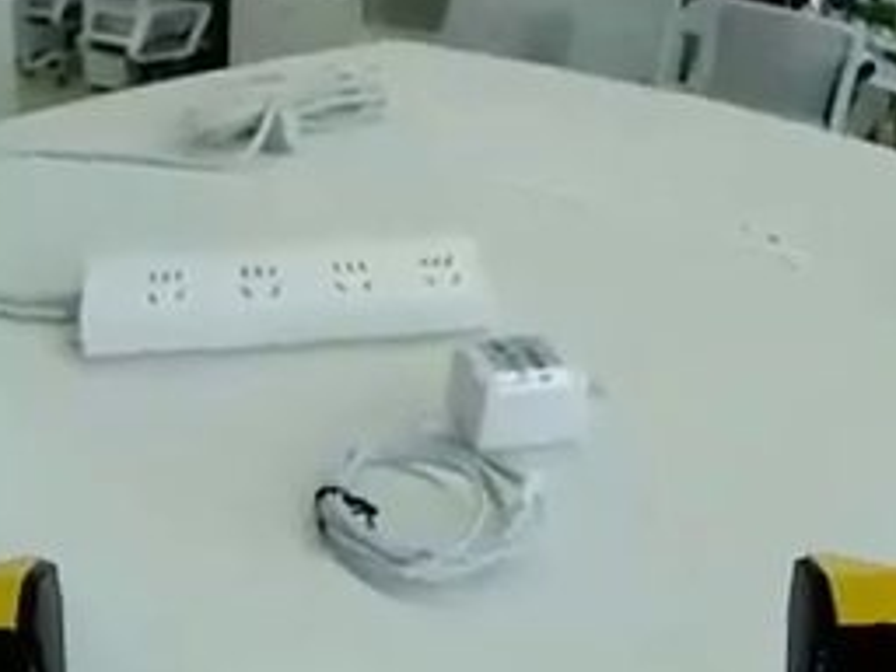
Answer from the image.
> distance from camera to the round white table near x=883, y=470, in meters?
The z-distance from the camera to the round white table near x=883, y=470 is 0.283 meters.
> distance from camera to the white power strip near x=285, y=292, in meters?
The z-distance from the camera to the white power strip near x=285, y=292 is 0.345 meters.
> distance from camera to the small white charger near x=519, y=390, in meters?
The z-distance from the camera to the small white charger near x=519, y=390 is 0.277 meters.
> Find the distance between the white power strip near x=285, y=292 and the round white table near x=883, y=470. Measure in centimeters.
The distance separating the white power strip near x=285, y=292 and the round white table near x=883, y=470 is roughly 29.5 centimeters.
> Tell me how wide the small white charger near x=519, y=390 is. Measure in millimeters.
The width across the small white charger near x=519, y=390 works out to 56 millimeters.
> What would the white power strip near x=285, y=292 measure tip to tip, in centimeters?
Taking its longest dimension, the white power strip near x=285, y=292 measures about 19.9 centimeters.
